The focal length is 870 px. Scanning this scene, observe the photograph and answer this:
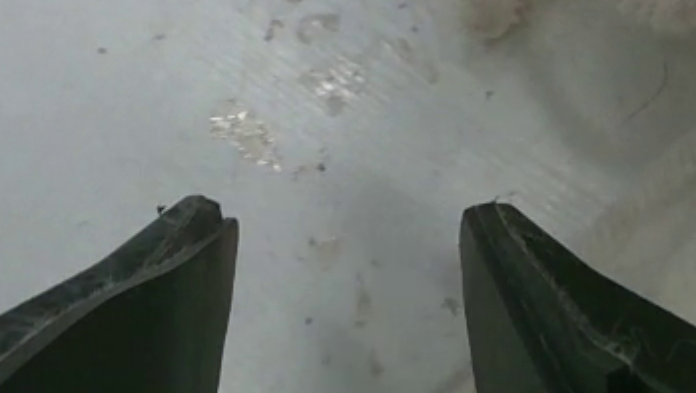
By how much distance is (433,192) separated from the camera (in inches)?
8.28

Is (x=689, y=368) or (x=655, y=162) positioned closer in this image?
(x=689, y=368)

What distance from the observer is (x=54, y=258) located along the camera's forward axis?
0.220 metres

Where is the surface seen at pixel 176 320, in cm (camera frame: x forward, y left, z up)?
(11.1, 2.2, -1.5)

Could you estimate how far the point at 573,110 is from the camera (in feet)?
0.684

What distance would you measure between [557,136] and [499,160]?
15mm

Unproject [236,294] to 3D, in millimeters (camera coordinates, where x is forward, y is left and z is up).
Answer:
(213, 27, -23)

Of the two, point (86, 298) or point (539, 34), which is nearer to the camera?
point (86, 298)

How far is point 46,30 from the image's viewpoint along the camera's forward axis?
227mm

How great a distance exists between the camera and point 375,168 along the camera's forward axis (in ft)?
0.697

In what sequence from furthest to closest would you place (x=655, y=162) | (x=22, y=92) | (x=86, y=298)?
(x=22, y=92) > (x=655, y=162) > (x=86, y=298)

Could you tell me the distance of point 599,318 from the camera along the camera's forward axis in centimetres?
9.2

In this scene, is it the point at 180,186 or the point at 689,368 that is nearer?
the point at 689,368

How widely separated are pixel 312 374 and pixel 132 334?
0.392 ft

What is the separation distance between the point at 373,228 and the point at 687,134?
78 millimetres

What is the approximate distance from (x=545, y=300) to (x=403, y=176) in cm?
11.5

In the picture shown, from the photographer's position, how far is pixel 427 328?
8.15 inches

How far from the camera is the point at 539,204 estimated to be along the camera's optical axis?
0.679 ft

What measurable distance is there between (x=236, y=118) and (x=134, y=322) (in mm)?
128

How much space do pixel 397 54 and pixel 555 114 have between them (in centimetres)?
4.1

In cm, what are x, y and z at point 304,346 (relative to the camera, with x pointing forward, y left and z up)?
(21.0, 1.0, -3.5)

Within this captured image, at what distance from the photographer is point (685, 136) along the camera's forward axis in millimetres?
205

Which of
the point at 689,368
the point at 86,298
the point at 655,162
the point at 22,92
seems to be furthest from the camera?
the point at 22,92
